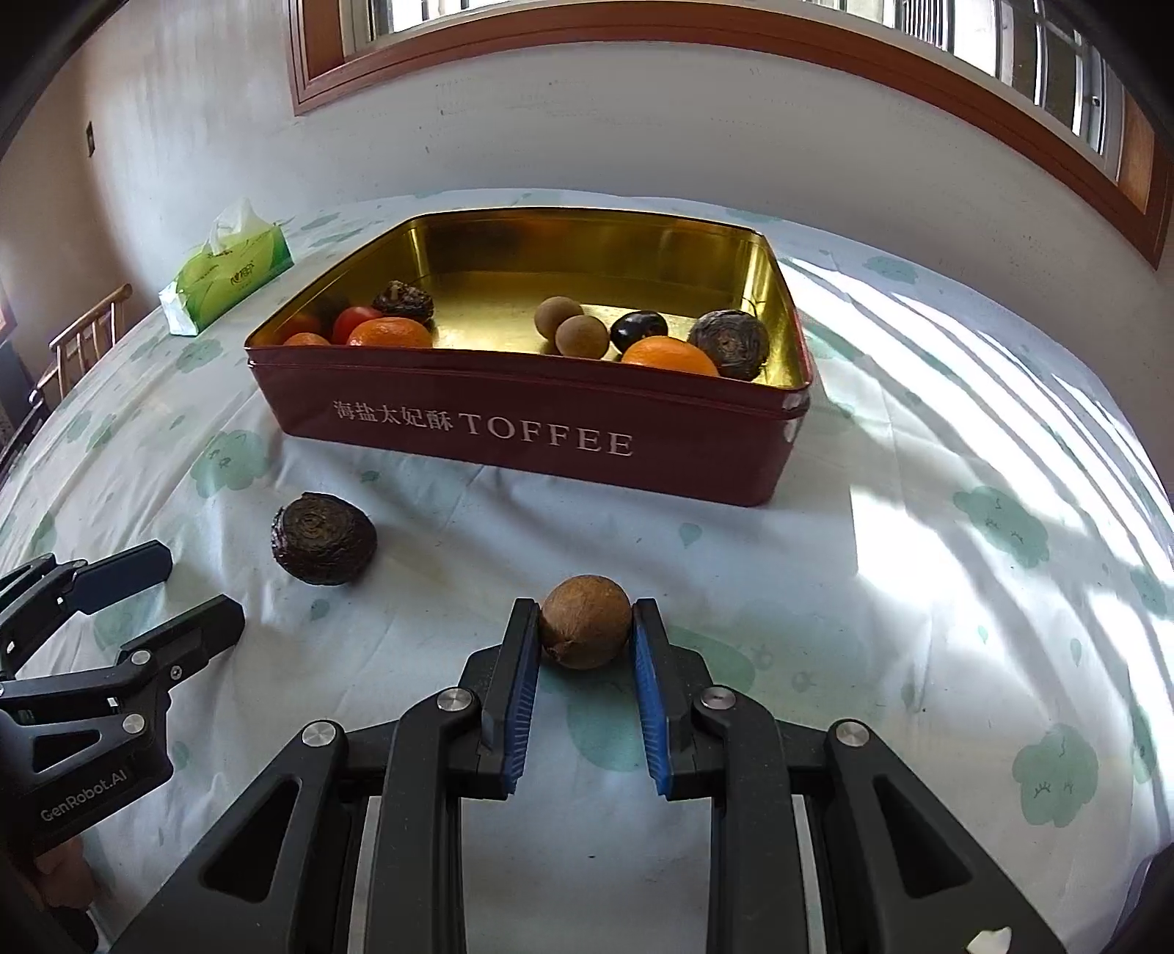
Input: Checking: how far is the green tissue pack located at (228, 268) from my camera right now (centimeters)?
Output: about 28.7 cm
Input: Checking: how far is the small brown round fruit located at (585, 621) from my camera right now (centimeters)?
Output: about 10.7 cm
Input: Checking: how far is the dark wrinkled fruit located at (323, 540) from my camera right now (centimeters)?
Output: about 12.7 cm
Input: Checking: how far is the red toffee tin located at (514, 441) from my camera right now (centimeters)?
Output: about 15.7 cm
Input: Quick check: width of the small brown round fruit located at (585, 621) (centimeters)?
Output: about 2.3 cm
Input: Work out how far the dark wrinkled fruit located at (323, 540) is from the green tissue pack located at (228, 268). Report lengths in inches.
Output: about 15.0 in
